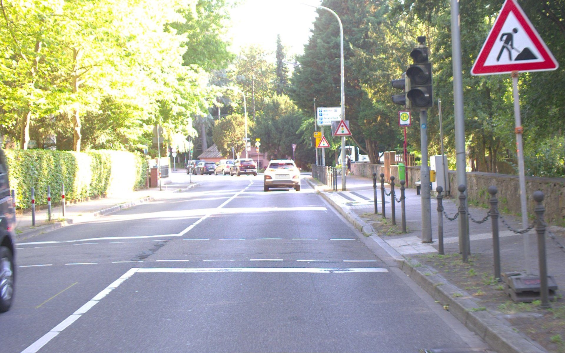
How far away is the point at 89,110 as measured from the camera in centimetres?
4502

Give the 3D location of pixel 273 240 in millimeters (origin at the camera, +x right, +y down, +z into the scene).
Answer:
(-140, 1308, 19757)

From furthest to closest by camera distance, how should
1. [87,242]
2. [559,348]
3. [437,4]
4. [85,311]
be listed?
[437,4] → [87,242] → [85,311] → [559,348]

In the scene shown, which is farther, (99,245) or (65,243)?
(65,243)

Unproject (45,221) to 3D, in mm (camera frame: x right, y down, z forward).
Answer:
(-6393, 1295, 27365)

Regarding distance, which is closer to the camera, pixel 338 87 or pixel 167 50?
pixel 167 50

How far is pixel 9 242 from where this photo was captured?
34.0ft

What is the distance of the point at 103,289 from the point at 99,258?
416 cm

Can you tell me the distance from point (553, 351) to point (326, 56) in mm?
66300

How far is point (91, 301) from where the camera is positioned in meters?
11.2

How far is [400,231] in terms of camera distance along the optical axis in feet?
66.9

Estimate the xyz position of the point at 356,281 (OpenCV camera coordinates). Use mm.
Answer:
(992, 1406, 13171)

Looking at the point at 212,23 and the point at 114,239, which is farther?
the point at 212,23

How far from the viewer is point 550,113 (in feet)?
88.0

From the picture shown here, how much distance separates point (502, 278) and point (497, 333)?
78.3 inches

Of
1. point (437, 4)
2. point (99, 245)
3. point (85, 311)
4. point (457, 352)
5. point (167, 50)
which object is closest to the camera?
point (457, 352)

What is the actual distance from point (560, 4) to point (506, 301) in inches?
604

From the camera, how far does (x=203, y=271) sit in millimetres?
14122

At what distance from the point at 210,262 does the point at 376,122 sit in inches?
2087

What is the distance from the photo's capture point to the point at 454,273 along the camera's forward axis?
12631 mm

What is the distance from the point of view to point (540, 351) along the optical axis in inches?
299

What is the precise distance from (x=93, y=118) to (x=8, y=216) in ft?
144

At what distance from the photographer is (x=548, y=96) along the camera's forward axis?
24786 millimetres
